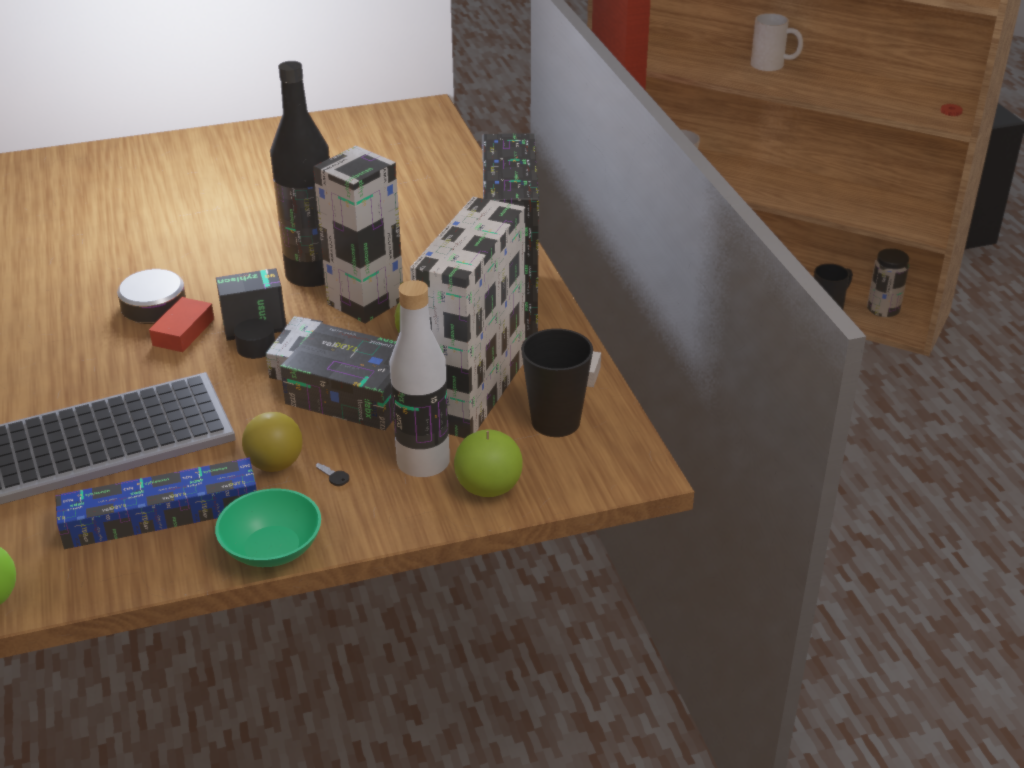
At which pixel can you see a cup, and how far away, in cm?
(556, 387), 150.7 cm

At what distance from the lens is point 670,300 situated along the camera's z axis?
189.3 centimetres

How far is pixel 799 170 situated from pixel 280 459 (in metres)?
1.875

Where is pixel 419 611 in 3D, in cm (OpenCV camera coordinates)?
(-15.9, 39.1, 231.8)

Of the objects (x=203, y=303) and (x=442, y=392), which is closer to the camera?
(x=442, y=392)

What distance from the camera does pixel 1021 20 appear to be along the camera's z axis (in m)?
4.271

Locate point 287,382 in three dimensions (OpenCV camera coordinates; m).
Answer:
(-0.264, -0.002, 1.591)

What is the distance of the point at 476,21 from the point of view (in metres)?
4.422

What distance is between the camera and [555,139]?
2.284 meters

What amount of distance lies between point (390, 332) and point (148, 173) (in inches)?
23.35

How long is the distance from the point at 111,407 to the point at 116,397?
0.017 metres

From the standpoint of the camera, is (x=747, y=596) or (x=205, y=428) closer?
(x=205, y=428)

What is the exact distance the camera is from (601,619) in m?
2.301

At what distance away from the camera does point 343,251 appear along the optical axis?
170.5cm

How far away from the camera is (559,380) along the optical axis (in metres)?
1.500

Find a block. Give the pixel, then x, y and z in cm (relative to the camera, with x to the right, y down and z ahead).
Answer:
(182, 324), at (-41.7, -7.5, 170.7)

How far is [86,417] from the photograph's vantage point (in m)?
1.569

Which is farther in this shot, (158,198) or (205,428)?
(158,198)

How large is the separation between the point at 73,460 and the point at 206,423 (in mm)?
152
